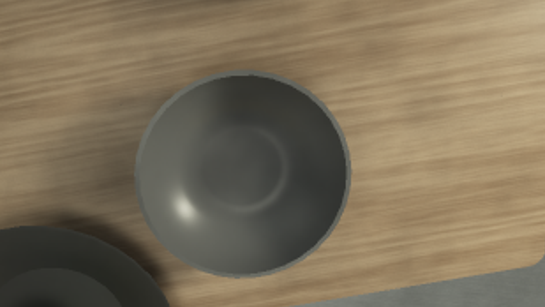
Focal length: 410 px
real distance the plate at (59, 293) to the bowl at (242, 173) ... 16.1cm.
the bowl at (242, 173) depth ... 28.1cm.
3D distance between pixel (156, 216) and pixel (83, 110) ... 8.5cm.
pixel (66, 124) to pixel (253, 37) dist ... 13.5cm.
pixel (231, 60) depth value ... 26.8cm.
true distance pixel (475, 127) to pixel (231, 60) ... 17.3cm.
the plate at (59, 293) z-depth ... 28.4cm.
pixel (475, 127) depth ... 29.9cm.
